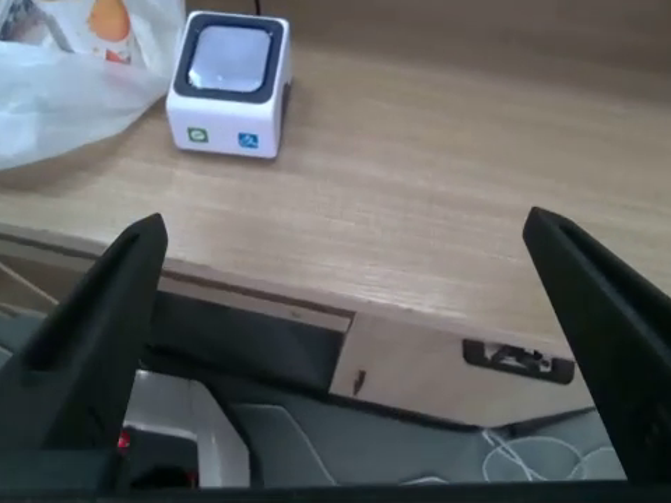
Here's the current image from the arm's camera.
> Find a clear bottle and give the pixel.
can't see any clear bottle
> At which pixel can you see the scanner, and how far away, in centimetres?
column 228, row 84, 38 centimetres
